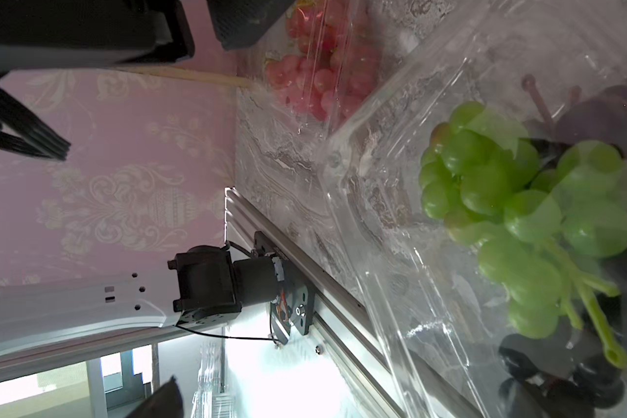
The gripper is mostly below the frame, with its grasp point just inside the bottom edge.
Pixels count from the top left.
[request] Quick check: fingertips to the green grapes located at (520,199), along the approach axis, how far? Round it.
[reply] 0.05 meters
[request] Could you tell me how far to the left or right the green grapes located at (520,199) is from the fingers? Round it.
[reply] right by 0.07 meters
